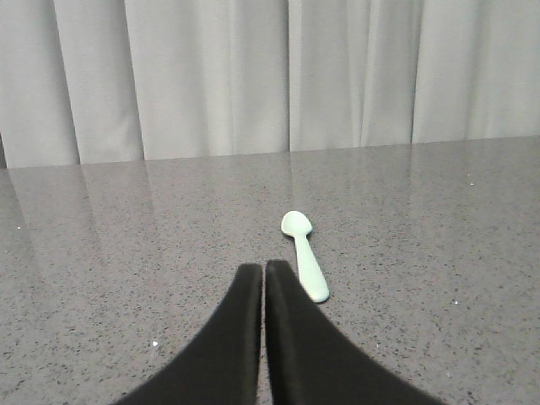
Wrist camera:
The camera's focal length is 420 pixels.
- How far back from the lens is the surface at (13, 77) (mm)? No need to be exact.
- The image puts the surface at (13, 77) at a depth of 705 millimetres.
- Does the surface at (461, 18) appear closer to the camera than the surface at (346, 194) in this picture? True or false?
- False
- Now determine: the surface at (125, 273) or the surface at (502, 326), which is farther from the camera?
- Looking at the surface at (125, 273) and the surface at (502, 326), the one further back is the surface at (125, 273).
